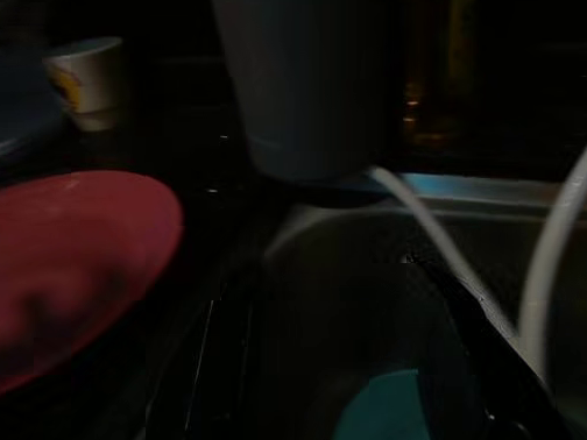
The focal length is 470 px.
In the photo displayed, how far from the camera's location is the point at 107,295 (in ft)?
0.855

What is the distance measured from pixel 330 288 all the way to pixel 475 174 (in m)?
0.137

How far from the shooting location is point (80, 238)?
31.6 centimetres

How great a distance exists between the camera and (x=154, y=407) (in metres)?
0.073

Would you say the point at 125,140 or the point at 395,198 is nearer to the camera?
the point at 395,198

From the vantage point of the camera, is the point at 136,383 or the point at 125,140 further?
the point at 125,140

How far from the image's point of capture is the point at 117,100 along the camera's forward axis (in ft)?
1.614

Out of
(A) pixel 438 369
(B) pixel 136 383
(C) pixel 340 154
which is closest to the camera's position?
(A) pixel 438 369

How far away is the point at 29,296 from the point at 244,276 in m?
0.228

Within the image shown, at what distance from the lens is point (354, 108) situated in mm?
331

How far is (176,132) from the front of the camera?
464mm

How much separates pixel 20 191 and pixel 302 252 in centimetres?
22.1

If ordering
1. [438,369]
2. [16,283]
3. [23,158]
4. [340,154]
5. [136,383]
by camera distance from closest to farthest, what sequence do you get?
[438,369] < [136,383] < [16,283] < [340,154] < [23,158]

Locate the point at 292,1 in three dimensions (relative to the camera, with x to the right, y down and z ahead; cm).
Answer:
(0.0, -13.2, 27.6)

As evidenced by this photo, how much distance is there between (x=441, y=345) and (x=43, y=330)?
8.90 inches

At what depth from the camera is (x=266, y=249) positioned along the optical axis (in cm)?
34.0

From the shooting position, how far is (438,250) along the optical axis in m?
0.340

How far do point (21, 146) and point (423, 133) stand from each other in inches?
15.11

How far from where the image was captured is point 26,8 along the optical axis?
1.557 ft

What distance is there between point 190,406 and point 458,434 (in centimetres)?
4.2

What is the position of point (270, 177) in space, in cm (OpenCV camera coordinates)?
(-1.8, -3.4, 36.7)

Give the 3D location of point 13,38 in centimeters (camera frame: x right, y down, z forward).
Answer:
(-29.1, -18.8, 47.6)

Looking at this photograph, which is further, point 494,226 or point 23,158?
point 23,158
